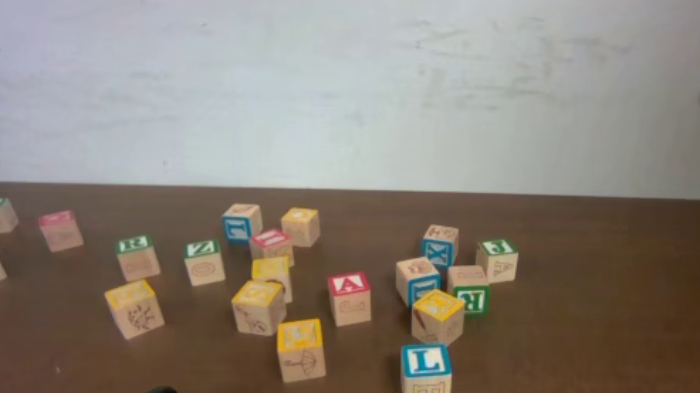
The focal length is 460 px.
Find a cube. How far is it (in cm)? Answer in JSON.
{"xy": [423, 359], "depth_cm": 30.1}
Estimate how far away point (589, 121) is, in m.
0.58
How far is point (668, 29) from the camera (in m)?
0.52
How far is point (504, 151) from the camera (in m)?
0.60
